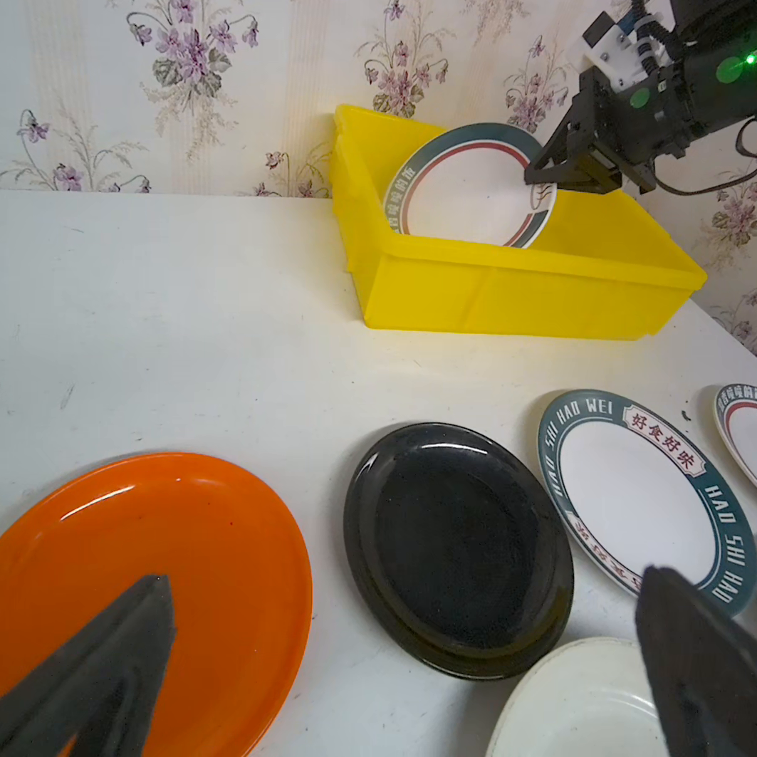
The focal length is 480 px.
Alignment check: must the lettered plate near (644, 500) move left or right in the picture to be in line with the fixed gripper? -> left
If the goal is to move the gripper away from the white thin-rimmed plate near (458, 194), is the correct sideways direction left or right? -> left
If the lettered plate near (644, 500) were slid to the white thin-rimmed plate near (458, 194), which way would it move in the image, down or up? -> up
